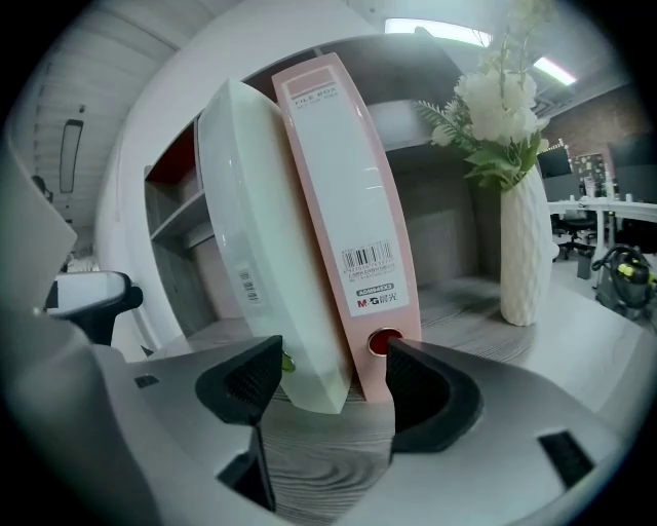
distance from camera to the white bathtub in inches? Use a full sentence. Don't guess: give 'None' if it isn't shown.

None

